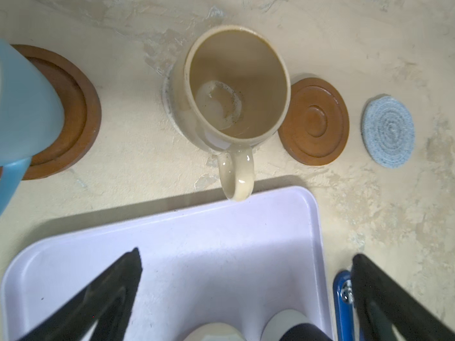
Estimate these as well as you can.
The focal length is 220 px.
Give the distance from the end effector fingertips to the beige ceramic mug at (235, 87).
About 19.0 centimeters
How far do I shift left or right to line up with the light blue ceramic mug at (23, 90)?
Left 12.5 centimeters
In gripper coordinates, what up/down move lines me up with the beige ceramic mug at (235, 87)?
Up 3.0 centimeters
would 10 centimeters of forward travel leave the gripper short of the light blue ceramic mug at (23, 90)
Nope
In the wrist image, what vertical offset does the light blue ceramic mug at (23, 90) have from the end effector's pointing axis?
Up 5.7 centimeters
